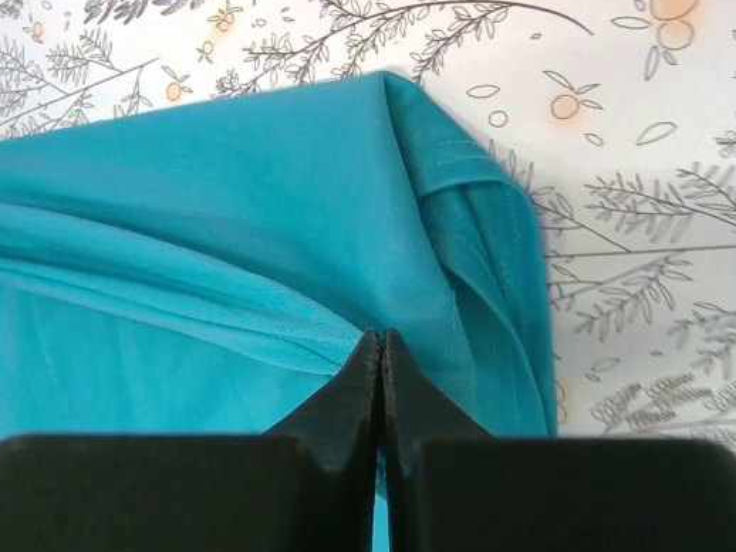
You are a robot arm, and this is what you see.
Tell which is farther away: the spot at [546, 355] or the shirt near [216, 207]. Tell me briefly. The shirt near [216, 207] sits farther back.
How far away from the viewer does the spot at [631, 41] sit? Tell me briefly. 168 mm or so.
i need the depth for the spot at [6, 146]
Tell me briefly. The depth is 307 mm.
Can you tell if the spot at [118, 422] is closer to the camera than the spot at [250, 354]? nope
